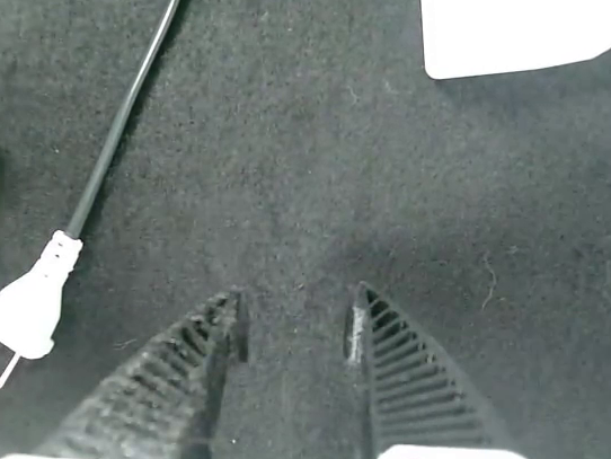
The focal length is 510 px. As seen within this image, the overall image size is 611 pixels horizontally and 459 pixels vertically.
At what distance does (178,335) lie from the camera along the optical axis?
0.350 ft

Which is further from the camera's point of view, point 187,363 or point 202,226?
point 202,226

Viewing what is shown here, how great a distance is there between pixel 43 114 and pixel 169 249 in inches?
2.33

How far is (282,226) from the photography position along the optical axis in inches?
6.20

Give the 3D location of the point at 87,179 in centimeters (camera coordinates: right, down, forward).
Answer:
(-6.9, -1.6, 16.1)

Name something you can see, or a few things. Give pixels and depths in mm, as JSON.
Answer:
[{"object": "white socket", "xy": [520, 20], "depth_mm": 144}, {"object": "loose plug", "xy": [27, 314], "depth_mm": 155}]

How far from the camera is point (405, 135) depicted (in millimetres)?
154

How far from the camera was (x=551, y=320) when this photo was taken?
0.500ft

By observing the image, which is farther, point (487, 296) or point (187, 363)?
point (487, 296)

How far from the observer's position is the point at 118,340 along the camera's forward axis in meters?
0.163

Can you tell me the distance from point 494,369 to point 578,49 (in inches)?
3.70

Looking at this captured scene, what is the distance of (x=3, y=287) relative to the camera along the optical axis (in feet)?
0.542

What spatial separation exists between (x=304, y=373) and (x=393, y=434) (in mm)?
76

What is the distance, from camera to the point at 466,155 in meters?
0.152

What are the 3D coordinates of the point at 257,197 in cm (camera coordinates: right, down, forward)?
(-1.5, -1.0, 15.8)

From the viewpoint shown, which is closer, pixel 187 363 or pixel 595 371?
pixel 187 363

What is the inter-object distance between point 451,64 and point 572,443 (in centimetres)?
11.6

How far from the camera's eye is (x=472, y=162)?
0.500 feet
